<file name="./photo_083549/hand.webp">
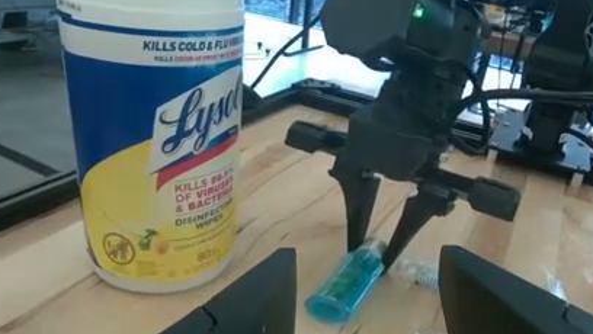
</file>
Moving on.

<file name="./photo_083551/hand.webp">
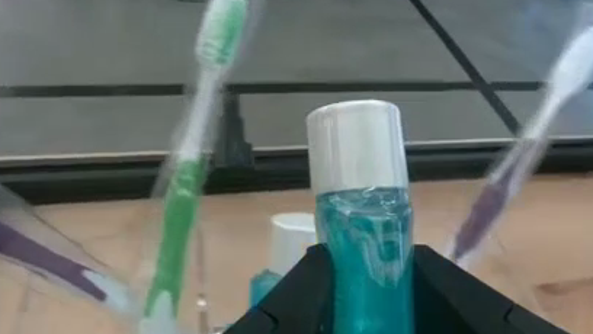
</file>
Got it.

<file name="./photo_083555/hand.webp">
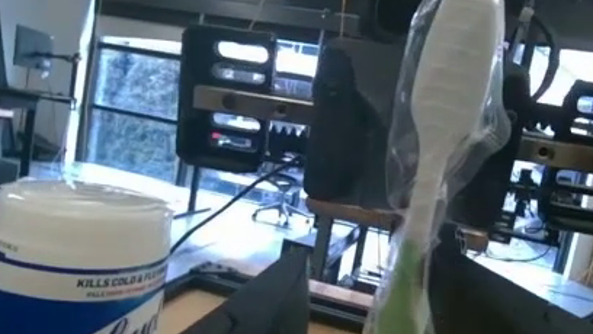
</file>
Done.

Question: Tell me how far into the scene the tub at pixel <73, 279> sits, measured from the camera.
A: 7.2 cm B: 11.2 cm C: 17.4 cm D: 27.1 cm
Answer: D: 27.1 cm

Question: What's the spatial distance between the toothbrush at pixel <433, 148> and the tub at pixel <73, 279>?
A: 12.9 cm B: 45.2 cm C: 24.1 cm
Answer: C: 24.1 cm

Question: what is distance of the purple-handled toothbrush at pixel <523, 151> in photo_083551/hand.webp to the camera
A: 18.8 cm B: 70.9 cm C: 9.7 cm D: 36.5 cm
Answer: A: 18.8 cm

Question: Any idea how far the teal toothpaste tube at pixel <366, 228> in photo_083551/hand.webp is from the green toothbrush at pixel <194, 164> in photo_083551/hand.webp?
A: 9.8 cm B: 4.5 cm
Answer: A: 9.8 cm

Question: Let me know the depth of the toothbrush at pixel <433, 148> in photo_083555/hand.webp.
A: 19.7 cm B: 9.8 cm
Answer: B: 9.8 cm

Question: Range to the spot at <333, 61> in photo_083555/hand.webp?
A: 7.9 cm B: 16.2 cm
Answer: B: 16.2 cm

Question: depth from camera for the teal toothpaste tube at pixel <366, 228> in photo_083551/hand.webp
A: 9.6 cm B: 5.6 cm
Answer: A: 9.6 cm

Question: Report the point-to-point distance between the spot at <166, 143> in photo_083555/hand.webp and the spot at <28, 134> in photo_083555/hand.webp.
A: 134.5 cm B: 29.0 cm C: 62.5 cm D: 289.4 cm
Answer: A: 134.5 cm

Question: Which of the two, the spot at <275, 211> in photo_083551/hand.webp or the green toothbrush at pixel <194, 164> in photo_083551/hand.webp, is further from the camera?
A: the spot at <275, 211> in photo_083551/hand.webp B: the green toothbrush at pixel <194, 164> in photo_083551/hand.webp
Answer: A: the spot at <275, 211> in photo_083551/hand.webp

